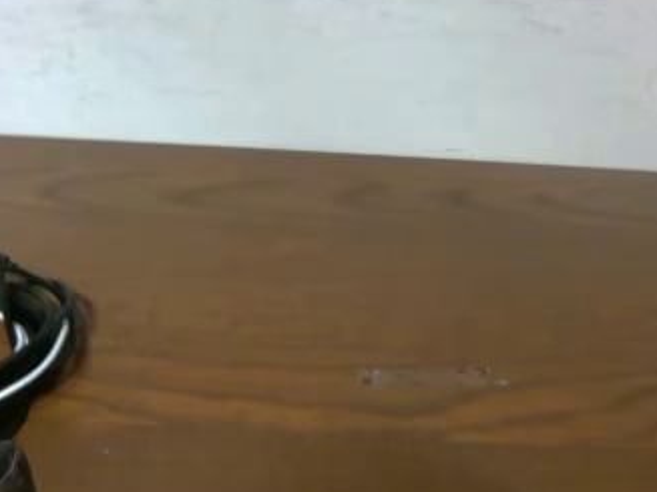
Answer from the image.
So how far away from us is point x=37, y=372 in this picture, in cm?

32.1

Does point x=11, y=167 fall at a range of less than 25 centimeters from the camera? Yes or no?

no

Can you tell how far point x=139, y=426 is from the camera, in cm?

32.0

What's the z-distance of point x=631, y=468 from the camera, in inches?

12.1

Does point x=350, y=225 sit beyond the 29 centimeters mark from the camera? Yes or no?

yes

